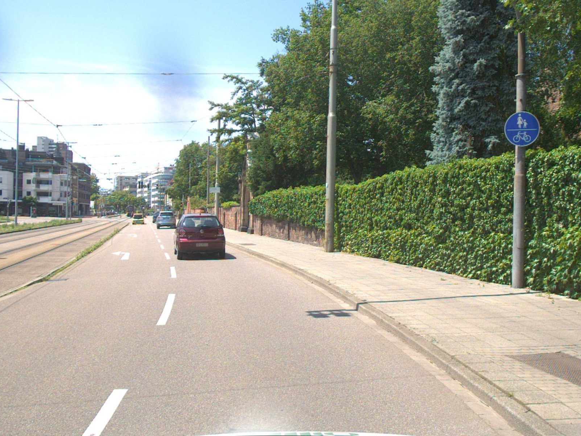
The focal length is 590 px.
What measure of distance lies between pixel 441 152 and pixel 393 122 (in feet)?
47.5

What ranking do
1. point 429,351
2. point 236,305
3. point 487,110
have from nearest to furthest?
point 429,351 → point 236,305 → point 487,110

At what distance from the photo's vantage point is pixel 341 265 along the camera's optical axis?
15.8 meters

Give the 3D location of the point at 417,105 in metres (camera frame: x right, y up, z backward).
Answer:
(6.34, 5.34, -29.35)

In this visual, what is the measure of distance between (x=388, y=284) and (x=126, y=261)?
35.3 feet

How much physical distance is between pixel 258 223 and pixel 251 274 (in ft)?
74.5

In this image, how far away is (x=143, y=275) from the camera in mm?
14899

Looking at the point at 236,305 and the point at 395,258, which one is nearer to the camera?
the point at 236,305

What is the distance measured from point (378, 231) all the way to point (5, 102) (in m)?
40.2

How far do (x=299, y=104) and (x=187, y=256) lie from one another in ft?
58.7

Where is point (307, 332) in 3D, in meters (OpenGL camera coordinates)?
(0.23, -1.43, -7.65)

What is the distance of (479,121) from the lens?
1578 centimetres

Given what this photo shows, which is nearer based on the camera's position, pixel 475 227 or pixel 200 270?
pixel 475 227

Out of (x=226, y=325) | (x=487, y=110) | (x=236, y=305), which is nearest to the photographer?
(x=226, y=325)

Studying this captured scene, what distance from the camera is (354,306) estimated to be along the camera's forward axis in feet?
31.4

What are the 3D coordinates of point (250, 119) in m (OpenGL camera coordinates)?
(-2.97, 6.91, -43.10)

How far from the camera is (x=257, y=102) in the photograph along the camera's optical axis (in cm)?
4371

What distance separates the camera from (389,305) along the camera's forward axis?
9170 mm

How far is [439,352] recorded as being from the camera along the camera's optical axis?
620cm

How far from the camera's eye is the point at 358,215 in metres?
19.3

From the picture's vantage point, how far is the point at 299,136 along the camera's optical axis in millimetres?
31397

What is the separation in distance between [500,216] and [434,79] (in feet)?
21.6

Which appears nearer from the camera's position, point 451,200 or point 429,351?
point 429,351
